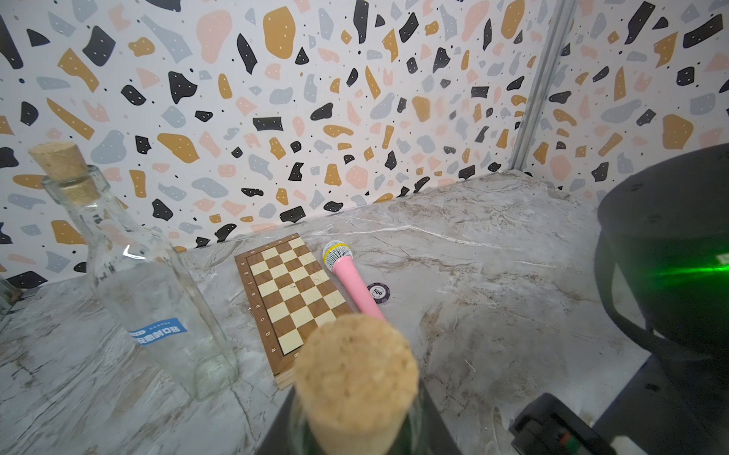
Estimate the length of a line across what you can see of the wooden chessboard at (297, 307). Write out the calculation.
Real span ≈ 12.0 cm
Edges: (256, 322), (339, 293)
Span in the image = √((339 − 256)² + (322 − 293)²) = 88 px
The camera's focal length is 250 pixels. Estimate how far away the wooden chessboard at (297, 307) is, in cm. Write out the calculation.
Distance = focal length × real span ÷ span in the image = 250 × 12.0 ÷ 88 = 34.1 cm
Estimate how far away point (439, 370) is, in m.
0.318
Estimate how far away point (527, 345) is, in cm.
33.7
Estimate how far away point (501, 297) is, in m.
0.397
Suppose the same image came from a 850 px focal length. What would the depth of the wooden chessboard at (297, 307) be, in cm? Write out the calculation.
Distance = focal length × real span ÷ span in the image = 850 × 12.0 ÷ 88 = 115.9 cm
